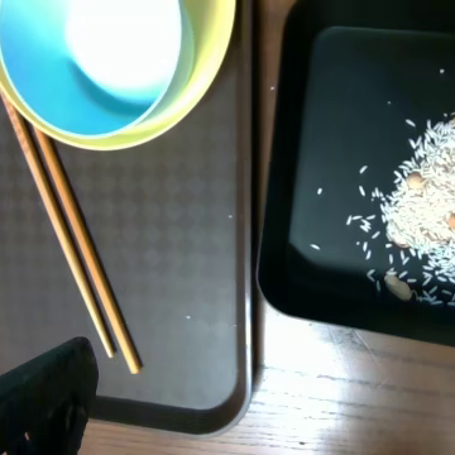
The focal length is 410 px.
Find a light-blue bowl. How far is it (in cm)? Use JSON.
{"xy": [90, 105], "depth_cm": 28.1}
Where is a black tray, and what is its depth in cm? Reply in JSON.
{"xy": [368, 49], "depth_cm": 25.0}
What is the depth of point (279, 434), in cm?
30.9
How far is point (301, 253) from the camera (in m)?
0.279
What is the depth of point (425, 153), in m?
0.252
